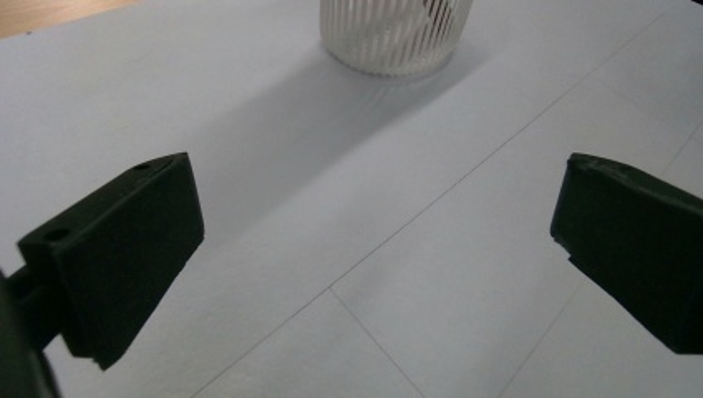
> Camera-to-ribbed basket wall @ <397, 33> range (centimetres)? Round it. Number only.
25
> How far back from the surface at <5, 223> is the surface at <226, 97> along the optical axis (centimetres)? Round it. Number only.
7
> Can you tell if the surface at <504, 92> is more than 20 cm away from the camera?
yes
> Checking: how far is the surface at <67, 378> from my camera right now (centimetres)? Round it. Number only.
15
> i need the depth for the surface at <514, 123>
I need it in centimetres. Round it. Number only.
27
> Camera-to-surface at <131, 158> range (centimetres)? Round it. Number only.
22
